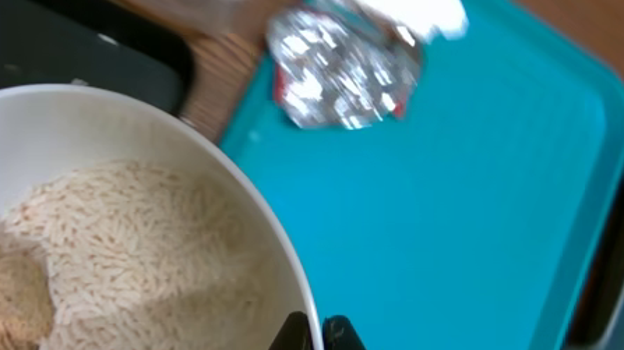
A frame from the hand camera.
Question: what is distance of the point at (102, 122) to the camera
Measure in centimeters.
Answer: 11.6 cm

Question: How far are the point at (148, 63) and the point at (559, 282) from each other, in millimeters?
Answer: 355 mm

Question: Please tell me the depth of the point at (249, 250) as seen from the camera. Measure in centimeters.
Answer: 12.2 cm

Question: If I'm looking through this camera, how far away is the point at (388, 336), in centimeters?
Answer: 32.9 cm

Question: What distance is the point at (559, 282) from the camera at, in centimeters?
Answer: 36.6 cm

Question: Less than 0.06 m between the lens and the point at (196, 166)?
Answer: no

